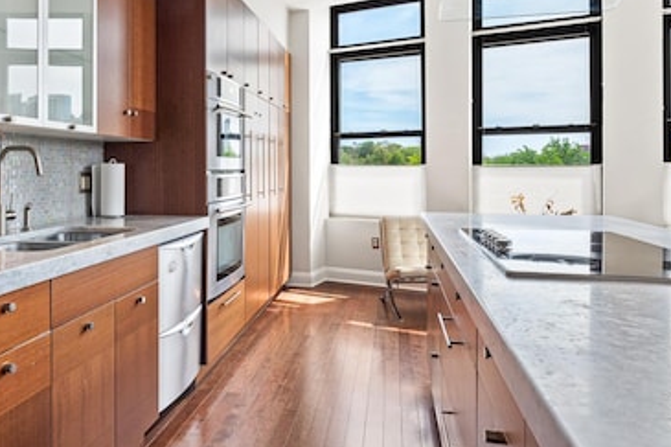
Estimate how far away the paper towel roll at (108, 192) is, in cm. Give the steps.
Edges: (111, 158), (111, 218)
Actual size: about 32.9 cm
Apparent size = 218 - 158 = 60 px
Focal length: about 530 px
Depth = focal length * actual size / apparent size = 530 * 32.9 / 60 = 290.6 cm
